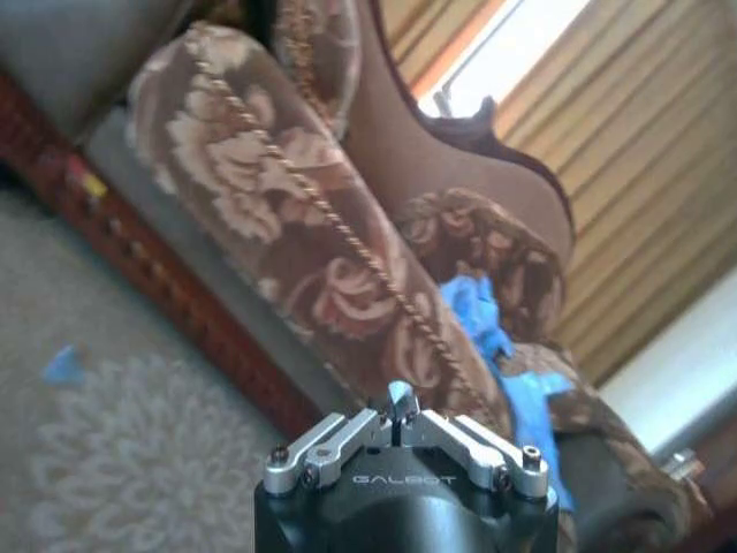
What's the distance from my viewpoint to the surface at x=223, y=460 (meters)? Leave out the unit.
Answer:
0.739
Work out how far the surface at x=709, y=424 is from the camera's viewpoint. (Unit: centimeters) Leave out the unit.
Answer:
203.1
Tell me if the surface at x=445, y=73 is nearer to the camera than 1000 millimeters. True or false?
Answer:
false
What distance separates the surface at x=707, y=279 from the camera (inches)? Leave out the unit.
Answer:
111.1
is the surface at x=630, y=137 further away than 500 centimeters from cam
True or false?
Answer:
false
